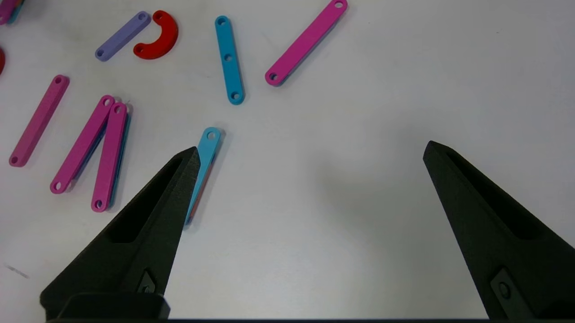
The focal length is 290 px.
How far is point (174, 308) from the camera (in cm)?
29.5
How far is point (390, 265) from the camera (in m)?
0.274
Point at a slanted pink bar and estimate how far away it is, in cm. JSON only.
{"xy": [118, 111], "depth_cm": 34.9}
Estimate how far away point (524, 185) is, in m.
0.274
